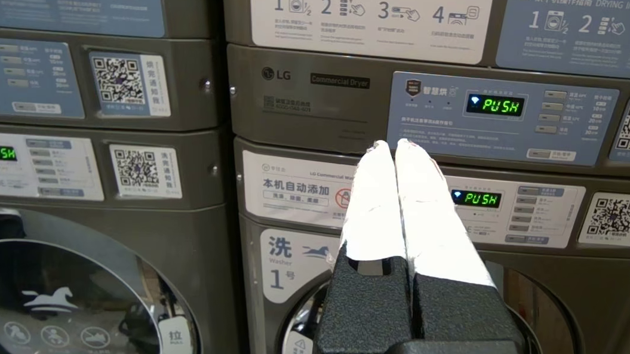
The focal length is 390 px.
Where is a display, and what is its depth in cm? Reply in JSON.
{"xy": [486, 104], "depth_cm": 49.3}
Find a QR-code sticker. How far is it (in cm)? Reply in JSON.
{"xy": [146, 169], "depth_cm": 59.4}
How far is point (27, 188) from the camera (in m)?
0.601
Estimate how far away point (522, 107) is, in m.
0.490
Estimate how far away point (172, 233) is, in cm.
64.5
